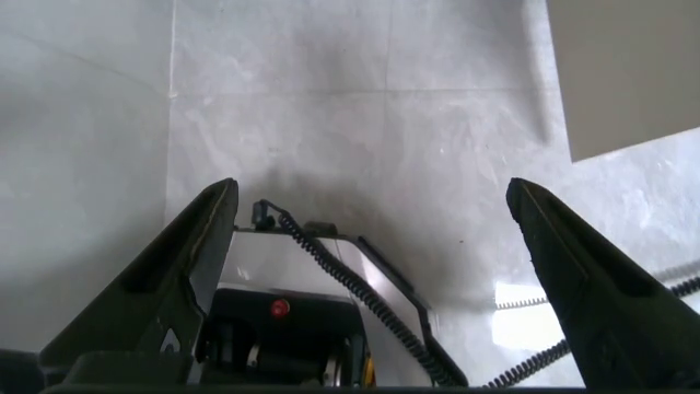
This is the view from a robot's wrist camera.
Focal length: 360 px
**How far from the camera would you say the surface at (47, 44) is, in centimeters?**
63.8

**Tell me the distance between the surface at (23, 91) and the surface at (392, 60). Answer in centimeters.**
67.4

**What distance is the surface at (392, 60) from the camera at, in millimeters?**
772

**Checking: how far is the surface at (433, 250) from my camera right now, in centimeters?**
74.5

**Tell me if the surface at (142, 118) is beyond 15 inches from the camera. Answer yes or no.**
yes

